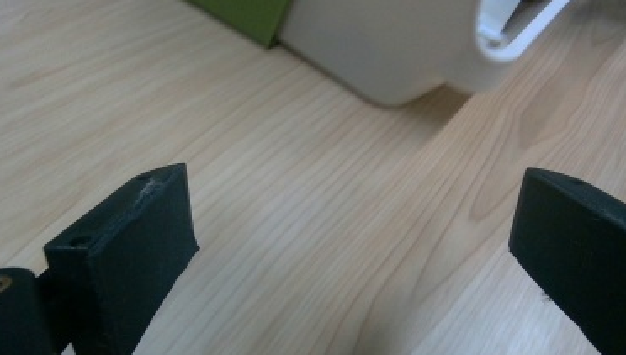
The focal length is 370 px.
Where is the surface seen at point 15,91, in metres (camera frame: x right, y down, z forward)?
(-0.158, -0.046, 0.195)

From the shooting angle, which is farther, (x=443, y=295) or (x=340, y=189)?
(x=340, y=189)

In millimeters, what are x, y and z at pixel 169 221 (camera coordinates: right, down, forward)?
(-32, 10, 82)

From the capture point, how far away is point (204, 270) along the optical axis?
0.144 m

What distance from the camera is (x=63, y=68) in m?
0.207

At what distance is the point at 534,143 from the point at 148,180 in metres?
0.188

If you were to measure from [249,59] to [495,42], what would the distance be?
5.28 inches

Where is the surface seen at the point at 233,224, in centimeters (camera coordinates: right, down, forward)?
(-3.4, 2.0, 15.6)

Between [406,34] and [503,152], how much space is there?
0.266ft

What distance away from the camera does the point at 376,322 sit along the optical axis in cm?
13.5

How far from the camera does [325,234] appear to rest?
155 mm

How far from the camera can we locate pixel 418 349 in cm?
13.0

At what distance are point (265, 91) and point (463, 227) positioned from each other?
124mm

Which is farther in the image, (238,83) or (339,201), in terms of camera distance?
(238,83)

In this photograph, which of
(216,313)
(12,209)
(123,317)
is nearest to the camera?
(123,317)

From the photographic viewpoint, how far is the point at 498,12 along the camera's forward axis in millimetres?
147

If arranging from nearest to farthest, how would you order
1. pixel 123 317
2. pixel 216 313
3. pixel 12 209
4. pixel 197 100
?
pixel 123 317, pixel 216 313, pixel 12 209, pixel 197 100

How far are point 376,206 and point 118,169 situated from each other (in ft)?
0.392

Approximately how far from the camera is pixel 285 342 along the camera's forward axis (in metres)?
0.130

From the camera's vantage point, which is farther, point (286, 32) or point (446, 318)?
point (286, 32)

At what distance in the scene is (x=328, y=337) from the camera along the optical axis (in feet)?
0.431

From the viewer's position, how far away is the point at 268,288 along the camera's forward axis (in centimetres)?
14.1
